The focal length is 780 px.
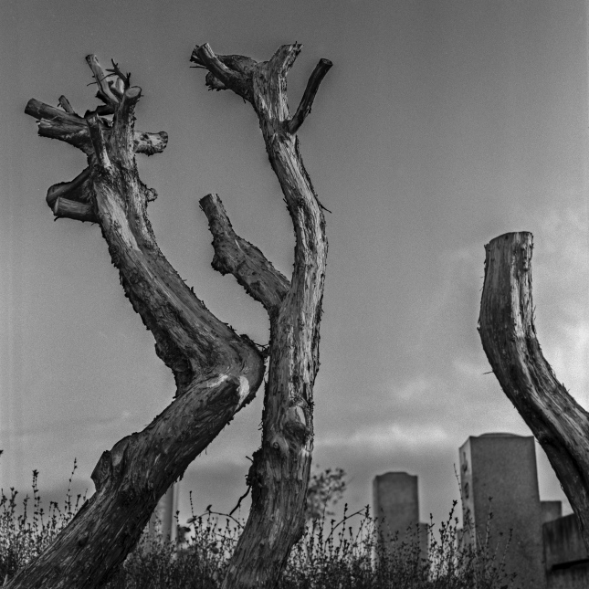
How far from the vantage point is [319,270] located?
18.7ft

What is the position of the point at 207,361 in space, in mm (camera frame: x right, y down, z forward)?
(-580, 446, 5251)

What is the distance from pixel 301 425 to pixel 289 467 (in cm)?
27

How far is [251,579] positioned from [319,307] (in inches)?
75.2

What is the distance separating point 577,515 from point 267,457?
6.29 feet

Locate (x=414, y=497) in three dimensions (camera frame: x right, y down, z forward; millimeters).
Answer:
(1476, 2502, 9688)

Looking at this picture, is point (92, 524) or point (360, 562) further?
point (360, 562)

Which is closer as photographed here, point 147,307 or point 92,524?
point 92,524

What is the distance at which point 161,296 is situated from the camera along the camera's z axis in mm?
5493

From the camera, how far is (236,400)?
502cm

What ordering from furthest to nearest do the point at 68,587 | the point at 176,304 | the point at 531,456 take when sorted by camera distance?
the point at 531,456
the point at 176,304
the point at 68,587

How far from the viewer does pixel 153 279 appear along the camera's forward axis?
219 inches

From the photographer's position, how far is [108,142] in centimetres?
623

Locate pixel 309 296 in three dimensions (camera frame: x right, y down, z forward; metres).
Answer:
(0.10, 0.01, 5.55)

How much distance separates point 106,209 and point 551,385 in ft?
11.1

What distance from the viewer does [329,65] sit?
5.97m

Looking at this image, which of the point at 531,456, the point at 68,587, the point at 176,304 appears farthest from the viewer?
the point at 531,456

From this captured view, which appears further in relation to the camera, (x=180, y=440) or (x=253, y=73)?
(x=253, y=73)

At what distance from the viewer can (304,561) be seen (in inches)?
259

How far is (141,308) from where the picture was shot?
18.3ft

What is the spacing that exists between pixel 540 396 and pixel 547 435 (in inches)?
9.3

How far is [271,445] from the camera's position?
4868 mm

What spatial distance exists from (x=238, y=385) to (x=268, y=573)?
3.77ft
